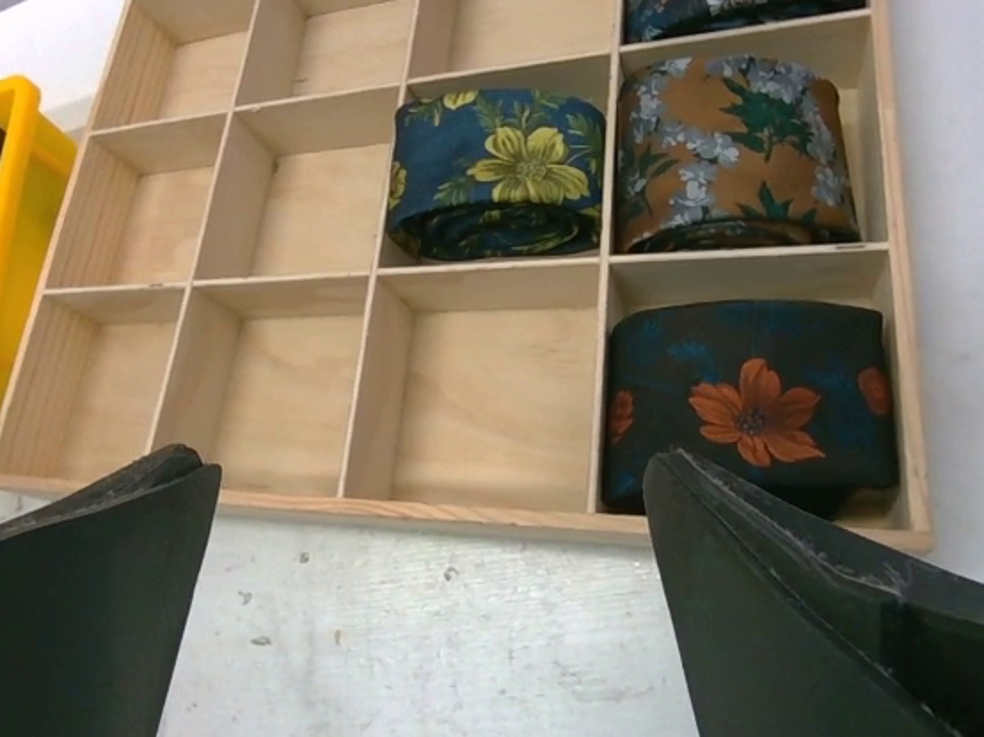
The wooden tray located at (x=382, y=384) is positioned to the gripper's left.
Moving straight along its axis, the tool tip reaches the level of the wooden tray after 15.0 cm.
